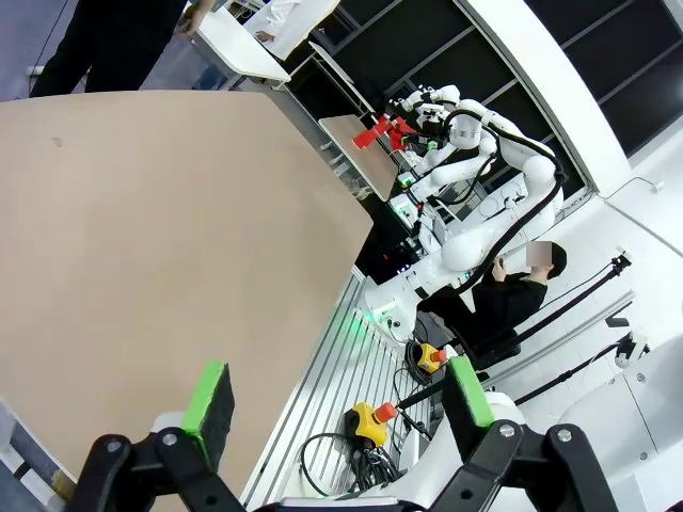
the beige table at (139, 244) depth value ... 458 millimeters
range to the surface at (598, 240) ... 3149 millimeters
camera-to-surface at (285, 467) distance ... 602 millimeters
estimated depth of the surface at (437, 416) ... 1159 millimeters
